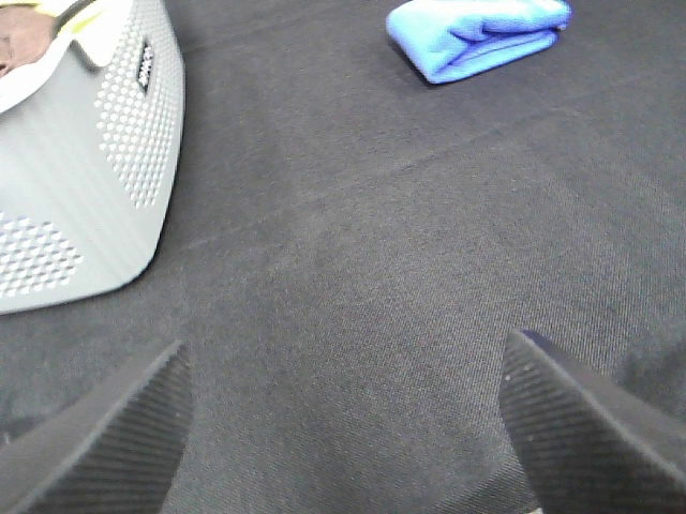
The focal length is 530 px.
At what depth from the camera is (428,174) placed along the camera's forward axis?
1.559ft

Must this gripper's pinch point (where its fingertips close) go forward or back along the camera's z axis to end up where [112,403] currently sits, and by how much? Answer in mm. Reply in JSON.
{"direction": "back", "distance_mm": 33}

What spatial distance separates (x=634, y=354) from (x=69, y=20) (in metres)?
0.53

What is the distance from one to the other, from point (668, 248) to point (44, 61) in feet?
1.44

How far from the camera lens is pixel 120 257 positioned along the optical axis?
38.8cm

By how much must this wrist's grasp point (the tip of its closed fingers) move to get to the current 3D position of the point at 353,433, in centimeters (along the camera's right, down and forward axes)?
(0.8, 9.8, 22.4)

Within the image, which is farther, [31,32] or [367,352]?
[31,32]

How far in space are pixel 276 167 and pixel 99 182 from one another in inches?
7.16

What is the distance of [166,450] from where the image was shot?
0.11m

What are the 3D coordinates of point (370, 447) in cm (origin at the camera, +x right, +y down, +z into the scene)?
(1.9, 13.6, 33.9)

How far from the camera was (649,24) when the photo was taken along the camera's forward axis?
0.58 metres

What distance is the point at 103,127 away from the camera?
345mm

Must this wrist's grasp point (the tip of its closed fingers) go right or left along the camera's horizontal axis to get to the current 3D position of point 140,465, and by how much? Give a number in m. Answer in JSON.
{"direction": "left", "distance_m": 0.035}

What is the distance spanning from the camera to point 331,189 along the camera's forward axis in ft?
1.55

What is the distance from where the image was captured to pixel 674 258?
1.317 feet

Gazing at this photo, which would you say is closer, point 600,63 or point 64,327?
point 64,327

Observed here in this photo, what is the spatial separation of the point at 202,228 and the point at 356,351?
0.582ft

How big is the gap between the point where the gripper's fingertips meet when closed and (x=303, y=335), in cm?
27.3

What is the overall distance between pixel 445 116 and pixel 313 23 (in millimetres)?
226

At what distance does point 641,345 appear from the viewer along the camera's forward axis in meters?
0.36

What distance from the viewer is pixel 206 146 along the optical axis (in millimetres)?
519

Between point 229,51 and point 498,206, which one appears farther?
point 229,51

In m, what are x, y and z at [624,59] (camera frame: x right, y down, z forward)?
(0.290, -0.179, 0.547)

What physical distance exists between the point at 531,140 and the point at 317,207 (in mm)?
207

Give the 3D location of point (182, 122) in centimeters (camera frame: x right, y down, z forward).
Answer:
(-15.8, -11.1, 53.2)

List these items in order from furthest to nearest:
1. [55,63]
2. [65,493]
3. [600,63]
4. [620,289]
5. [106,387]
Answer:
1. [600,63]
2. [620,289]
3. [55,63]
4. [106,387]
5. [65,493]

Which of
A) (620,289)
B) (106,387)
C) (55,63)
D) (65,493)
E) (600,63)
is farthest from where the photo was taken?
(600,63)
